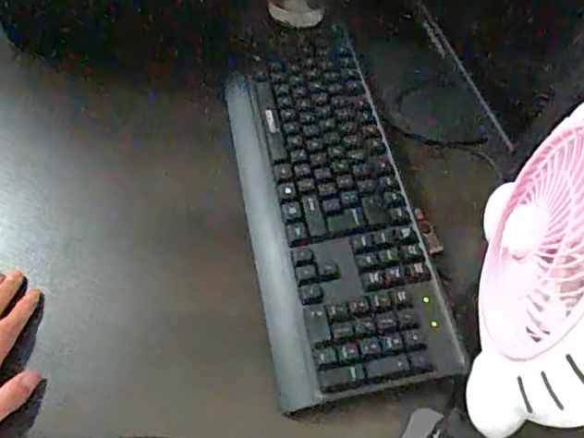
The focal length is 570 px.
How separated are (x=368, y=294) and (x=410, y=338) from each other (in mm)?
53

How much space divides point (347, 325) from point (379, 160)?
0.598 feet

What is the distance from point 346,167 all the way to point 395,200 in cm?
6.1

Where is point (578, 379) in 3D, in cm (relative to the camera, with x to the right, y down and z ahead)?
(17.9, 10.0, 35.5)

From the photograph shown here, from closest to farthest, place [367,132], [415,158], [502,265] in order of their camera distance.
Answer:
1. [502,265]
2. [367,132]
3. [415,158]

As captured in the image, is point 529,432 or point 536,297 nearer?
point 536,297

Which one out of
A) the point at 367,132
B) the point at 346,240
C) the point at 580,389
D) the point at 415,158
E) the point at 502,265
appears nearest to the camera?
the point at 580,389

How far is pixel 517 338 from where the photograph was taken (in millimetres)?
419

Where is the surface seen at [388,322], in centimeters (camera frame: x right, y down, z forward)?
(8.4, 9.0, 49.7)

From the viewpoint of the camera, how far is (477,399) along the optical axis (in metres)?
0.480

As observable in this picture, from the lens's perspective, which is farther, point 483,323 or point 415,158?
point 415,158

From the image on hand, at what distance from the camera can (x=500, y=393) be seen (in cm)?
47.6

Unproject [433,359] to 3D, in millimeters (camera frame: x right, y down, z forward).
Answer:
(119, 118, 476)

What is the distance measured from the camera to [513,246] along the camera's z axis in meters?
0.443

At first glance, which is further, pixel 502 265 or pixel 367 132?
pixel 367 132

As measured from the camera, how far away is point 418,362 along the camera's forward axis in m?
0.477

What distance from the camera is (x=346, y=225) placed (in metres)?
0.549

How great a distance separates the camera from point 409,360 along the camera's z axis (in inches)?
18.80

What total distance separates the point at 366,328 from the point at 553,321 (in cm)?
16.0

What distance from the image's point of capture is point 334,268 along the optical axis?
525 mm

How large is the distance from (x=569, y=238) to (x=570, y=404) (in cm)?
10.9

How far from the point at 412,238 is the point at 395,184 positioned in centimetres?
6.1

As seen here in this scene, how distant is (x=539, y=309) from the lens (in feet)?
1.331
